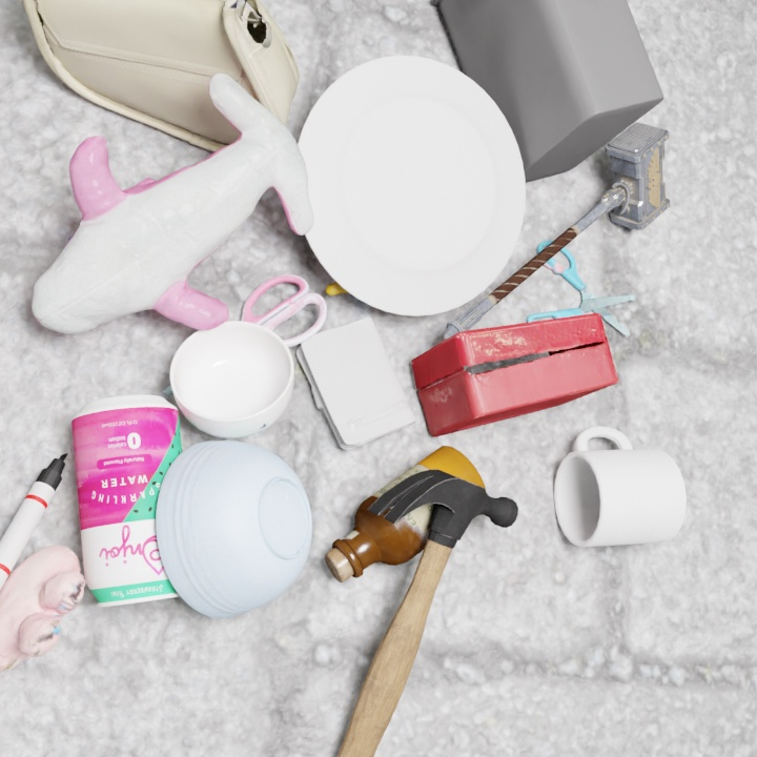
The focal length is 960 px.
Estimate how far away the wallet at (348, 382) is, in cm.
91.0
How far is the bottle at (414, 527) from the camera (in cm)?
87.7
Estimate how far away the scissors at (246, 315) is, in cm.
88.8
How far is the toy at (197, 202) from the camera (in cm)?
83.6
